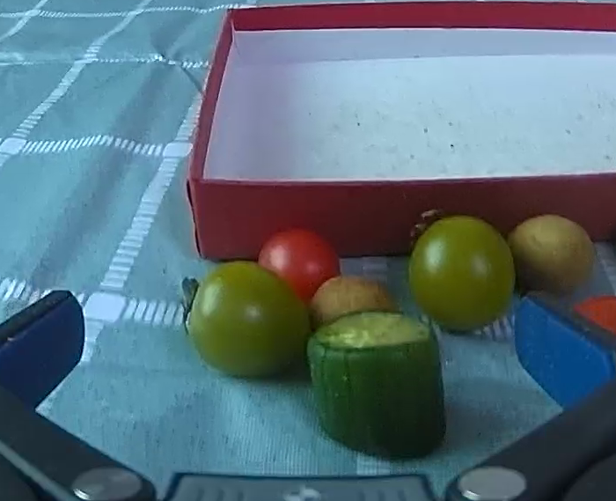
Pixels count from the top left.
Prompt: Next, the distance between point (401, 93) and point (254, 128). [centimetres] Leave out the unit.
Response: 8.3

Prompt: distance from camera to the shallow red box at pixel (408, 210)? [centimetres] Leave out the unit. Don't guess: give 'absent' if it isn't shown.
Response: 22.5

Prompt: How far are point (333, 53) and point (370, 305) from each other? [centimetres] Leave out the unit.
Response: 22.8

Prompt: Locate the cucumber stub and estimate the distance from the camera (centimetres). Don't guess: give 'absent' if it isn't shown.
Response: (377, 384), 15.3 cm

